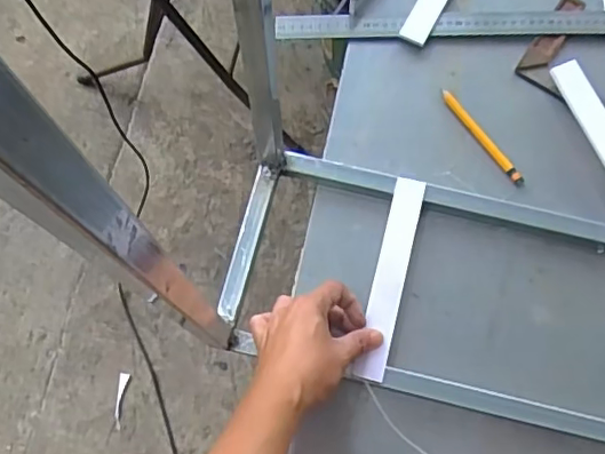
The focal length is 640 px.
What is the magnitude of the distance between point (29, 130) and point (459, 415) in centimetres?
52.8

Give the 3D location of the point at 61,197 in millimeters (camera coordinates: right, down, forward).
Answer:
(-70, -9, 185)

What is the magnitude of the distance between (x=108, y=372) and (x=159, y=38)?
2.582 feet

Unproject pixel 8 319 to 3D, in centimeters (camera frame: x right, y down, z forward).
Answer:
(-63.5, 20.0, 137.5)

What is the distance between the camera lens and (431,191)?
25.09 inches

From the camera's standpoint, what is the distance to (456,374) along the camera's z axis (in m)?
0.611

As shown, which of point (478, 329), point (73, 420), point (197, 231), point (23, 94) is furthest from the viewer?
point (197, 231)

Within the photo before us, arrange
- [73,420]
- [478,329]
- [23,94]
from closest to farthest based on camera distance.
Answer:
[23,94]
[478,329]
[73,420]

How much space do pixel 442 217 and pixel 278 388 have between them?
25.7 centimetres

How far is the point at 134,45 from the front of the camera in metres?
1.570

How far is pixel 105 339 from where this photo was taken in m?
1.373

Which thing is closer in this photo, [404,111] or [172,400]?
[404,111]

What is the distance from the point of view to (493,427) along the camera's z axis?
1.957 feet

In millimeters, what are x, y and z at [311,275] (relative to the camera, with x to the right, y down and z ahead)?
(9, 48, 644)

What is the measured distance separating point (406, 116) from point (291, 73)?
0.903 m

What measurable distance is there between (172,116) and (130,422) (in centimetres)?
69.8

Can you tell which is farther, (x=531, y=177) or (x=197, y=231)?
(x=197, y=231)

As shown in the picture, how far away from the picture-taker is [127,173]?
147.6 centimetres

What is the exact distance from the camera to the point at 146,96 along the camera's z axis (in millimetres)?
1529

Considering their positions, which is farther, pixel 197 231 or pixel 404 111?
pixel 197 231

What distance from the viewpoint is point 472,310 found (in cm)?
62.5

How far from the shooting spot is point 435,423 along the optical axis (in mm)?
593

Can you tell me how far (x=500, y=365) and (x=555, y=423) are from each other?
0.070 metres
